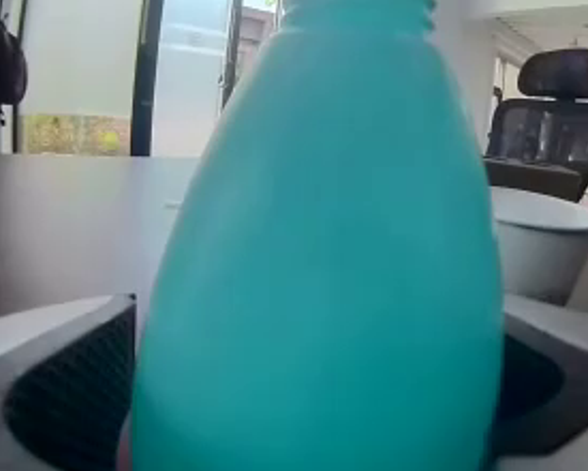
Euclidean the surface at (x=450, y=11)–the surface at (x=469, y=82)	1.00 m
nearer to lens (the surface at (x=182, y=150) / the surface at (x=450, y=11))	The surface at (x=182, y=150)
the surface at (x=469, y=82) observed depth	3.60 m
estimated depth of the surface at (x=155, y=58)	2.07 m
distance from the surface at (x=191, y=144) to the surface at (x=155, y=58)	0.77 m
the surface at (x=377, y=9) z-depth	0.06 m
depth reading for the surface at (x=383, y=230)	0.07 m
